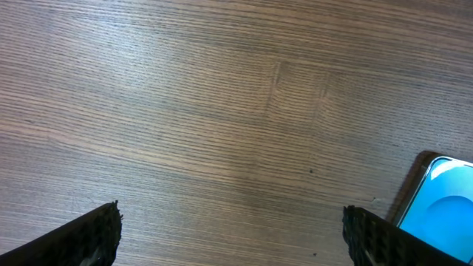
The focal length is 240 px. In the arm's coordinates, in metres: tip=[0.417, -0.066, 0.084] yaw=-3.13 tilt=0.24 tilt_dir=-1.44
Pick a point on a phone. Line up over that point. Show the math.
Phone: at (436, 213)
Where the gripper would land: (239, 150)
Gap right in the image ≈ 0.158 m
Gap up in the image ≈ -0.049 m
Image right, in the arm's axes = (cos(yaw), sin(yaw)) = (cos(-3.13), sin(-3.13)) = (-1.000, -0.012)
Image up, in the arm's axes = (-sin(yaw), cos(yaw)) = (0.012, -1.000)
Move = gap right * image right + gap up * image up = 0.158 * (-1.000, -0.012) + (-0.049) * (0.012, -1.000) = (-0.159, 0.047) m
New position = tip + move = (0.417, -0.066) + (-0.159, 0.047) = (0.258, -0.019) m
Length of the move = sqrt((-0.159)^2 + 0.047^2) = 0.166 m
Already lined up (within 0.02 m)? 0.166 >= 0.02, so no
